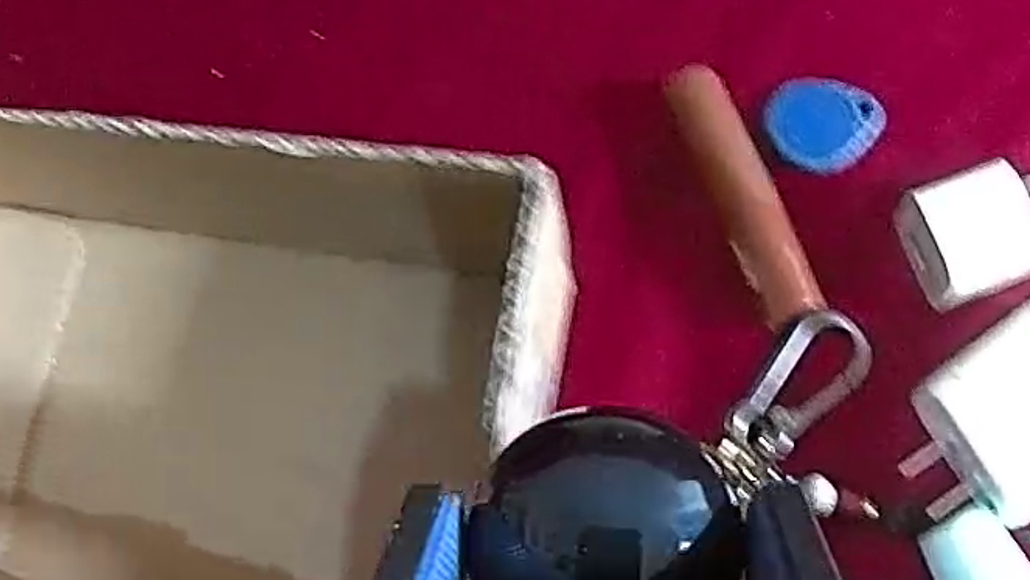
Input: The metal carabiner clip should sit in the middle of the final image. Adding canvas is not allowed, only trimming: which side, left or right?
(A) left (B) right
Output: A
Input: Scanning this photo from bottom to top, which do you reach first, the blue key fob or the metal carabiner clip?
(A) the metal carabiner clip (B) the blue key fob
Output: A
